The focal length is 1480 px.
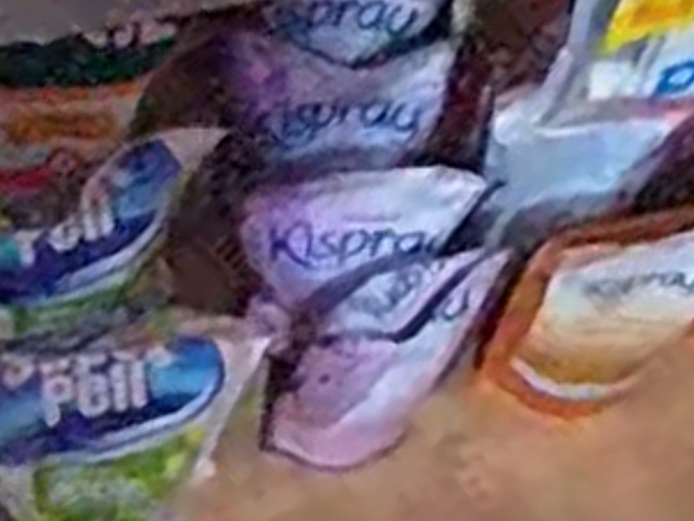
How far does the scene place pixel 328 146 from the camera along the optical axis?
72.2 centimetres

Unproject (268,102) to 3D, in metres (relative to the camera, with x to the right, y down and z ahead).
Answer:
(-0.037, -0.074, 0.702)

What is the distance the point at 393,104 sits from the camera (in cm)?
71.5

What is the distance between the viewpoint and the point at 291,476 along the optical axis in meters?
0.780

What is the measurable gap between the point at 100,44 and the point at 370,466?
262 millimetres

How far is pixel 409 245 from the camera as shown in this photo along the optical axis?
695mm

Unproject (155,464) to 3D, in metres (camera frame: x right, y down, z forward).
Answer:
(-0.084, 0.090, 0.649)

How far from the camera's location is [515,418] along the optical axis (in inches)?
31.25

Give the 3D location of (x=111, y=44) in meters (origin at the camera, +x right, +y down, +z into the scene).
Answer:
(-0.109, -0.100, 0.686)

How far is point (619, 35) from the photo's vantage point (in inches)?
17.84

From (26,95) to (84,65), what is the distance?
1.21 inches

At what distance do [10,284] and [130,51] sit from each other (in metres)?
0.122

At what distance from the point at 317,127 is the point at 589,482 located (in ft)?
0.833

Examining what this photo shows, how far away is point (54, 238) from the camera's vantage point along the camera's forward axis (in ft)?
2.134

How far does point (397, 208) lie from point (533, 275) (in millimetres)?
67

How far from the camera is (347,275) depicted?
70.3 centimetres

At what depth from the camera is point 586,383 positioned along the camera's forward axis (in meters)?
0.765
